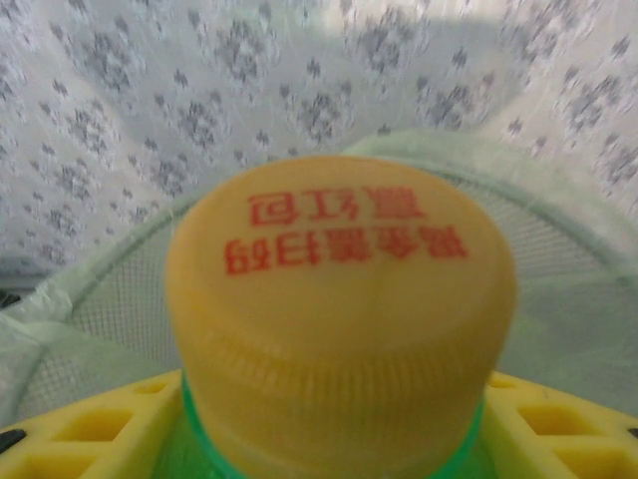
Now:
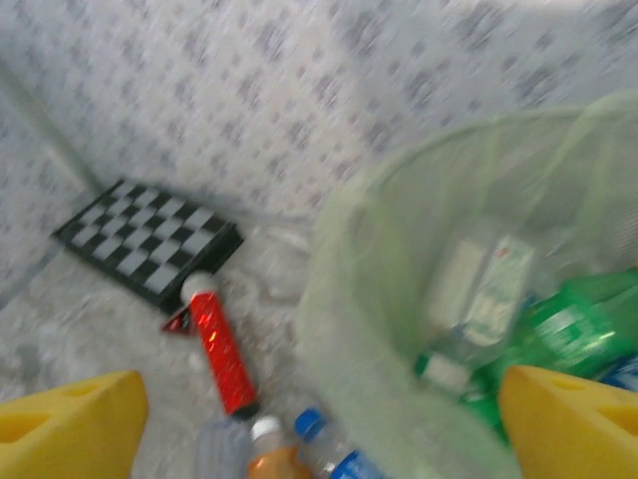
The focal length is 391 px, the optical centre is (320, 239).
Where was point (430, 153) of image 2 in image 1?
[162, 234]
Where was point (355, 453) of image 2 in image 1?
out of view
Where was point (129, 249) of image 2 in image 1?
out of view
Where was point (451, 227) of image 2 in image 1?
hidden
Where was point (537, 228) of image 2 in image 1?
hidden
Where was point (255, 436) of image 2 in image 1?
out of view
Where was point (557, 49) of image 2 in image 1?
[330, 75]
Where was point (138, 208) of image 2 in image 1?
out of view
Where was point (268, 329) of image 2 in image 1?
hidden
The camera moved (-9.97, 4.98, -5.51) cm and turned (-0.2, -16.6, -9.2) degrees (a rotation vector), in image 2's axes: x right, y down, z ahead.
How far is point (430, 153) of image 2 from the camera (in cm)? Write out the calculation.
Match in image 1: (162, 234)
Lens distortion: small
With the camera's turn undone = (162, 234) rotated by (0.2, 16.6, 9.2) degrees = (285, 218)
Disparity in x = 285 - 430 = -145 px
Pixels from centre = 285 - 320 = -35 px
Depth = (focal length × move right - pixels from centre × move ahead) / disparity = (391 × (-9.97) - (-35) × (-5.51)) / (-145) = (-3898.27 - 192.85) / (-145) = -4091.12 / (-145) = 28.2 cm
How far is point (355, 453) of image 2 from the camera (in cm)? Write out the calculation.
Match in image 1: out of view, so can't triangulate
Estimated depth ≈ 36.0 cm
